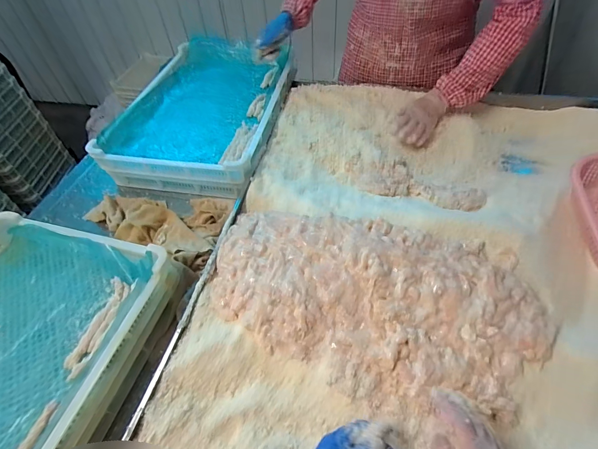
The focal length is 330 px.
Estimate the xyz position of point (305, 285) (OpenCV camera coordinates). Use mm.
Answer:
(11, 98, 533)

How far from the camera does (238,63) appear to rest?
1096 millimetres

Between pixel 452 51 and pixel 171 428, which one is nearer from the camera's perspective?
pixel 171 428

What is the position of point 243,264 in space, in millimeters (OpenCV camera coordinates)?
(-95, 69, 575)

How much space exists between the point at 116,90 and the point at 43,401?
1.990 meters

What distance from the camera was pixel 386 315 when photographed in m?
0.503

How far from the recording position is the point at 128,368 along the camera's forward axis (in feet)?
1.752

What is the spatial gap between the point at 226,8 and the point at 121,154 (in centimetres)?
157.1

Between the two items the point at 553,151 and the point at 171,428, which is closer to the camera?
the point at 171,428

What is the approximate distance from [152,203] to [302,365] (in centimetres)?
51.1

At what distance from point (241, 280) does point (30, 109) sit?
1.670 m

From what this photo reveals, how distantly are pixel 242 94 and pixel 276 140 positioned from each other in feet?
0.777

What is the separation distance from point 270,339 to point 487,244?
1.372ft

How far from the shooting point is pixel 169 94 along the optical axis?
3.307 ft

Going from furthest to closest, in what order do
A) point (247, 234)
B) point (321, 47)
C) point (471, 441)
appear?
point (321, 47), point (247, 234), point (471, 441)

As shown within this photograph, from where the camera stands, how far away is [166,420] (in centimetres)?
46.0

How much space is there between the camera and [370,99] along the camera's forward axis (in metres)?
0.939

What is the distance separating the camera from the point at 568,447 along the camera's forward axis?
1.496 ft

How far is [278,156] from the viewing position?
0.813 meters

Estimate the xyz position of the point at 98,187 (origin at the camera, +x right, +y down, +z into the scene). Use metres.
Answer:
(-0.526, -0.097, 0.873)

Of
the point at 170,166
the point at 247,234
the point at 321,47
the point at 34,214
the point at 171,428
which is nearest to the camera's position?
the point at 171,428

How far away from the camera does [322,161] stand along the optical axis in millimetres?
816
